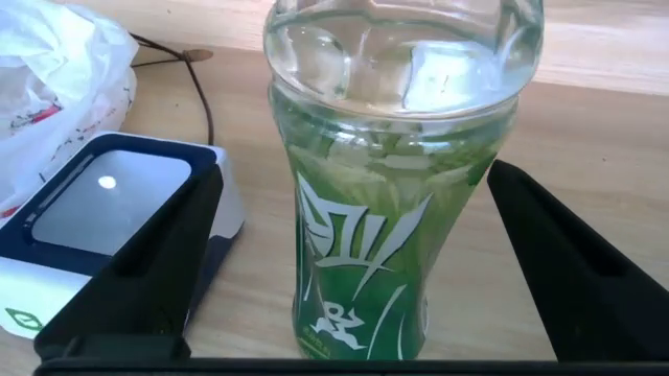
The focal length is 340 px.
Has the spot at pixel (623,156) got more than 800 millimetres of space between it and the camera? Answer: nope
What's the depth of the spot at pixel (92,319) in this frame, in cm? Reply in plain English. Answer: The spot at pixel (92,319) has a depth from the camera of 6.4 centimetres.
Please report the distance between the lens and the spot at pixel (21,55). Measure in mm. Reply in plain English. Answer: The distance from the camera to the spot at pixel (21,55) is 375 millimetres.
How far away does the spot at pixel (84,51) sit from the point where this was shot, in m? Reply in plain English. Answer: The spot at pixel (84,51) is at a depth of 0.347 metres.
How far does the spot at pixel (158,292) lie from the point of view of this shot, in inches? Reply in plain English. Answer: From where the picture was taken, the spot at pixel (158,292) is about 3.0 inches away.
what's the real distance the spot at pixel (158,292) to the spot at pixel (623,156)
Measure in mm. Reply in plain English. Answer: The direct distance between the spot at pixel (158,292) and the spot at pixel (623,156) works out to 427 millimetres.
